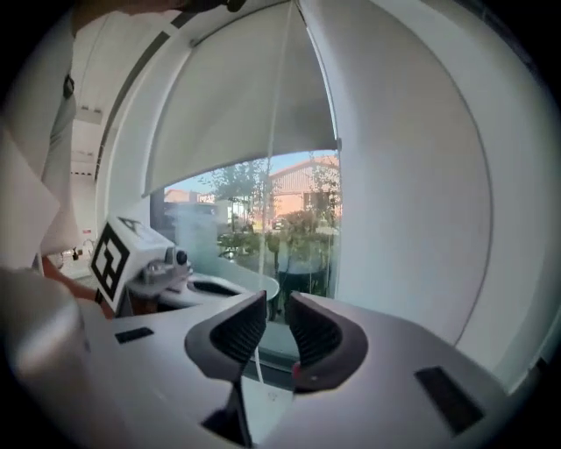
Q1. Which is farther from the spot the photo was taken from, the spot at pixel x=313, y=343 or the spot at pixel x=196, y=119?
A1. Between the spot at pixel x=196, y=119 and the spot at pixel x=313, y=343, the one that lies farther from the camera is the spot at pixel x=196, y=119.

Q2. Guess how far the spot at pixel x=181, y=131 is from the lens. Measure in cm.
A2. The spot at pixel x=181, y=131 is at a depth of 32.0 cm.

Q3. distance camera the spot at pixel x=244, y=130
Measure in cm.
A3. The depth at the spot at pixel x=244, y=130 is 26.4 cm.

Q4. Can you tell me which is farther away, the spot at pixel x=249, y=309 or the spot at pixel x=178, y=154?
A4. Comparing the spot at pixel x=178, y=154 and the spot at pixel x=249, y=309, the more distant object is the spot at pixel x=178, y=154.

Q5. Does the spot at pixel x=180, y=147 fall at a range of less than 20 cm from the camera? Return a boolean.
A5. False

